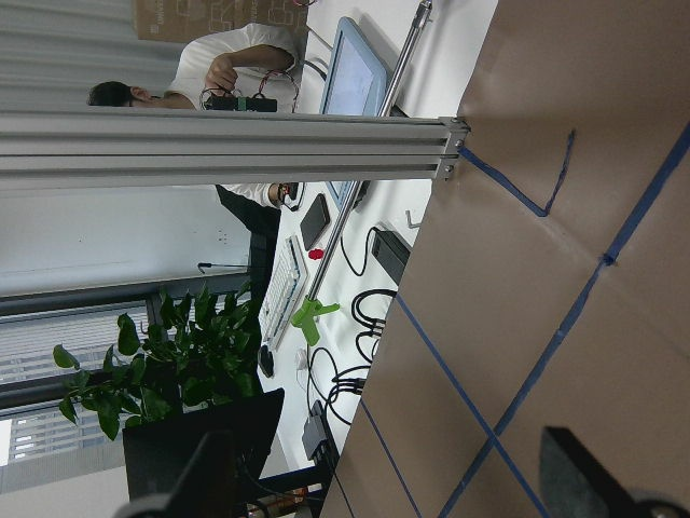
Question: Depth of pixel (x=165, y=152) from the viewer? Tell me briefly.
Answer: It's 42.3 centimeters away.

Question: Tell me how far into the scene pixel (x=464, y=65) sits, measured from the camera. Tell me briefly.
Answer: The camera is 65.9 centimeters from pixel (x=464, y=65).

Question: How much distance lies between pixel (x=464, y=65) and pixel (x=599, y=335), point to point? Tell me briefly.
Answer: It's about 40.1 centimeters.

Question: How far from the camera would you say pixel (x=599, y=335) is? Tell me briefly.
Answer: Depth: 42.2 centimeters.

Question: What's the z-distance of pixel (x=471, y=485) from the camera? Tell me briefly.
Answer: Its depth is about 60.1 centimeters.

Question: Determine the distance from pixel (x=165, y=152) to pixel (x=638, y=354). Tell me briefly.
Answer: Estimated: 41.7 centimeters.

